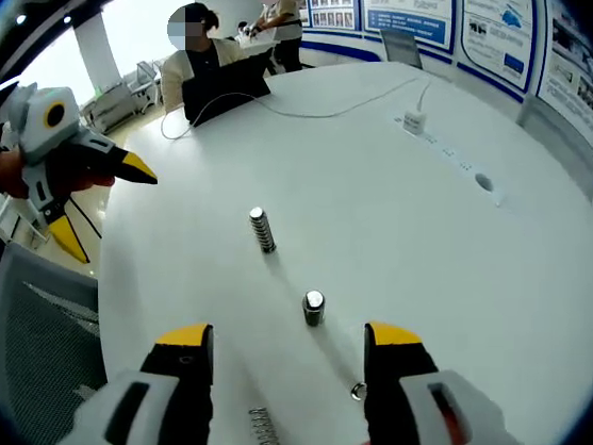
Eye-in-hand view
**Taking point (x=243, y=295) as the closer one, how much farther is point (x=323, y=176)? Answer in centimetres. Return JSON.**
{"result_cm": 9}

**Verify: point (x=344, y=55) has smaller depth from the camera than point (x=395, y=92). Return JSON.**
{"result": false}

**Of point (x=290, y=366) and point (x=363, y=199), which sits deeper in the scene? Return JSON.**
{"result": "point (x=363, y=199)"}

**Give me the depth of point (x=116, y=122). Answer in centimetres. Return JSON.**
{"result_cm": 286}

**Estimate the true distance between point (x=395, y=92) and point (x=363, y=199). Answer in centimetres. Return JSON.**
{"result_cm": 45}

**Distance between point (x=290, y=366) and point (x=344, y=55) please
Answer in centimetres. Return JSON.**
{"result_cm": 325}

